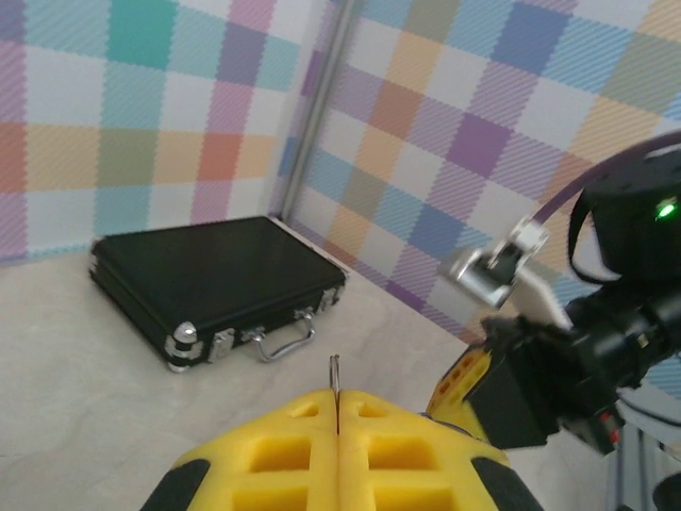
[request] Nudging the black case at (204, 290) so it sits further from the image's vertical centre line means moving it which way, right or left?
[reply] left
[request] Which side edge of the image is the black case at (204, 290) close to, right or left?
[reply] left
